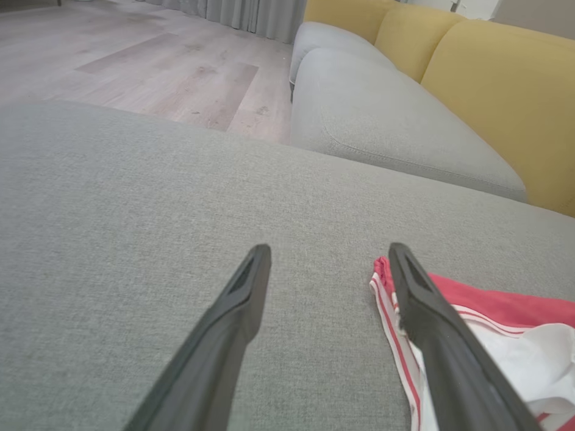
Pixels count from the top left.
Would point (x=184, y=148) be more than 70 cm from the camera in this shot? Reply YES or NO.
NO.
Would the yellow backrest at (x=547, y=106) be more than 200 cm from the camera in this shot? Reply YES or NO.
NO.
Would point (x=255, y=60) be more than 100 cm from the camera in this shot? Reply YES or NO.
YES.
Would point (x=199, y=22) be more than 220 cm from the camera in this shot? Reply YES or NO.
YES.
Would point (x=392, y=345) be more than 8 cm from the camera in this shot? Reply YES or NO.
YES.
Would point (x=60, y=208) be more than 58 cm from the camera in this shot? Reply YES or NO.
NO.
